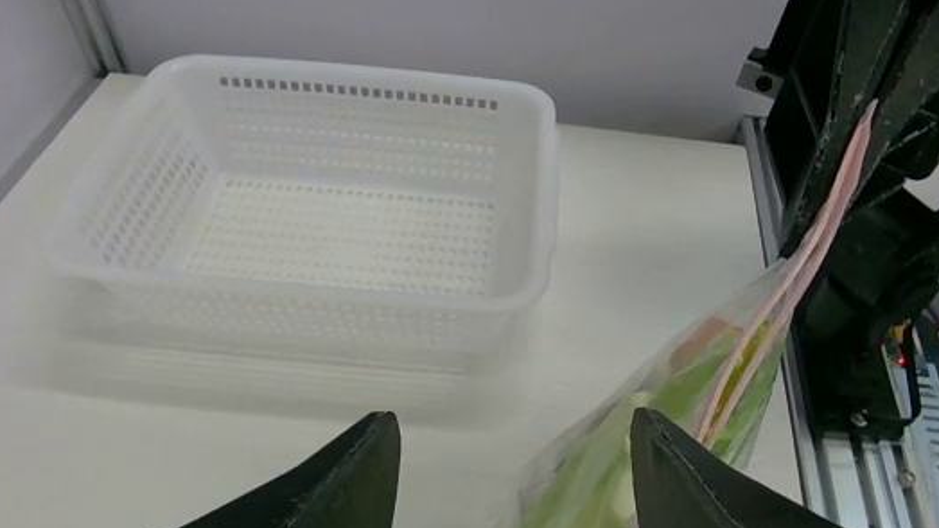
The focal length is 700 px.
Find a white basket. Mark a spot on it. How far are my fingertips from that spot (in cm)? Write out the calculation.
Where the fingertips would meet: at (512, 429), depth ≈ 14.9 cm
White basket: at (345, 211), depth ≈ 65.5 cm
Forward = object depth − fingertip depth = 65.5 − 14.9 = 50.6 cm
Right of the fingertips ≈ -15.3 cm
Down from the fingertips ≈ -13.8 cm
Distance = √(forward² + right² + down²) = √(50.6² + (-15.3)² + (-13.8)²) = 54.6 cm
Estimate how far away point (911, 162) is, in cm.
24.3
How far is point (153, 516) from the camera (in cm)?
46.4
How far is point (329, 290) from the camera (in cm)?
46.2
